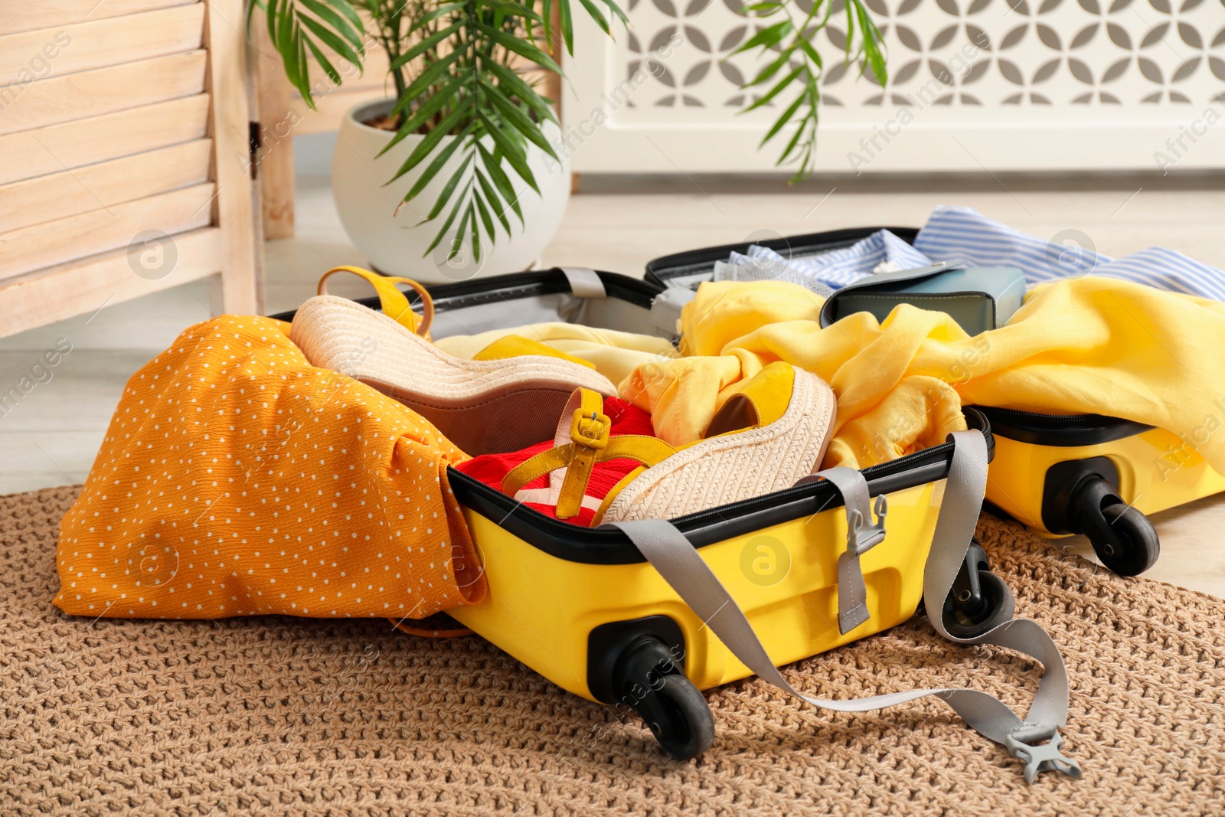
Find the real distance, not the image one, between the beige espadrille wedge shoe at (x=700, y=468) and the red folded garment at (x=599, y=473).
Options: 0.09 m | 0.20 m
0.09 m
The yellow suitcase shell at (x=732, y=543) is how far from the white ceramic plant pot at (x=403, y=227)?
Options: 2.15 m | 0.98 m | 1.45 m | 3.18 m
0.98 m
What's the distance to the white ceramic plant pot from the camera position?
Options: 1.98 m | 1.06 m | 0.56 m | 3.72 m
1.98 m
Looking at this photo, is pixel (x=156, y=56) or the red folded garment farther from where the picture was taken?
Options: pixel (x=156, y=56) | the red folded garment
pixel (x=156, y=56)
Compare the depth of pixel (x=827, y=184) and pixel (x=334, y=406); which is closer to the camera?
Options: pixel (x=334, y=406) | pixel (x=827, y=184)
pixel (x=334, y=406)
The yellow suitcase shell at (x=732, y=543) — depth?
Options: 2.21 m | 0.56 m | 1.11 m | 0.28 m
1.11 m
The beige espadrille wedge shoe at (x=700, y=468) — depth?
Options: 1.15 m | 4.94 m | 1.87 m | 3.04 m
1.15 m
